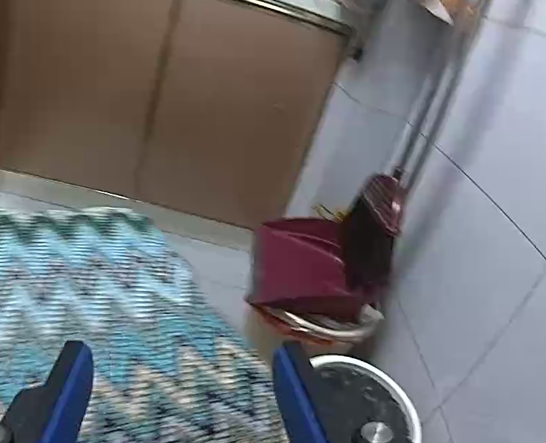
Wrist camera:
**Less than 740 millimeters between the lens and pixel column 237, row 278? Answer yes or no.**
No.

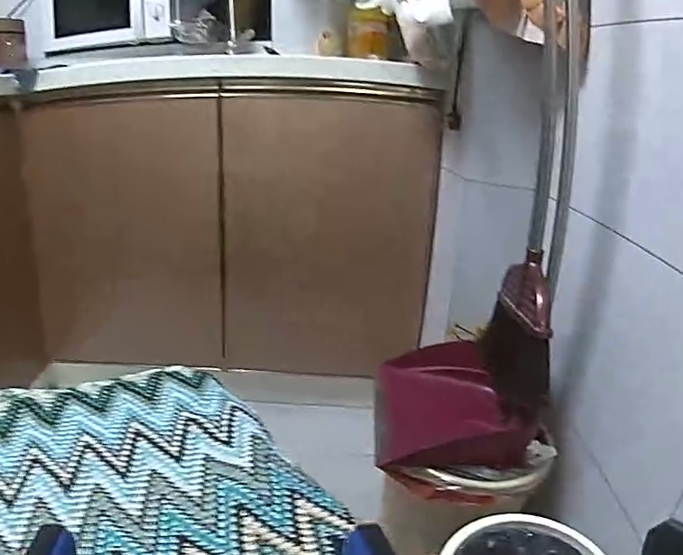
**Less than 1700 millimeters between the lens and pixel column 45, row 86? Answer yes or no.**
Yes.

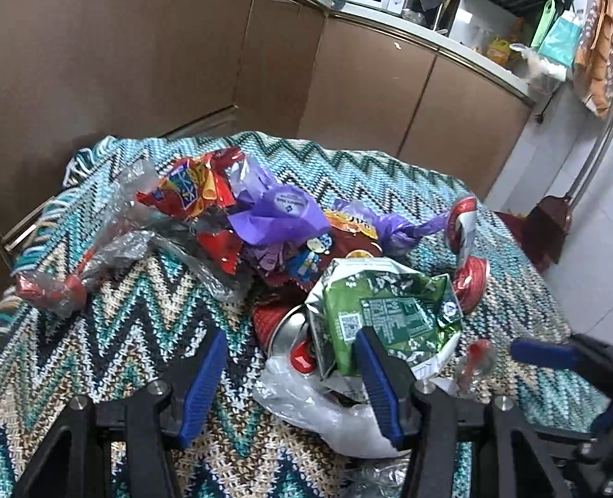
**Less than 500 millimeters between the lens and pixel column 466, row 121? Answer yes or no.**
No.

